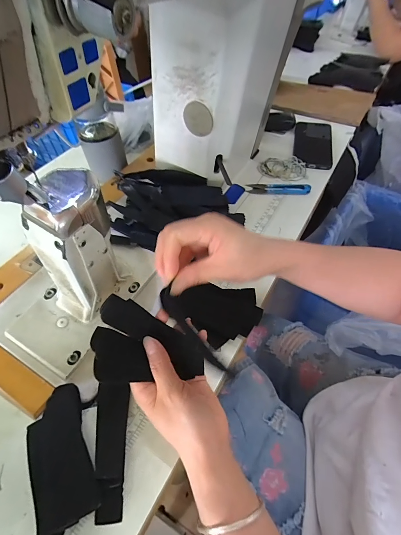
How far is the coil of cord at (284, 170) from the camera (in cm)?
55.8
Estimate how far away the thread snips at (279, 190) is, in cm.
52.4
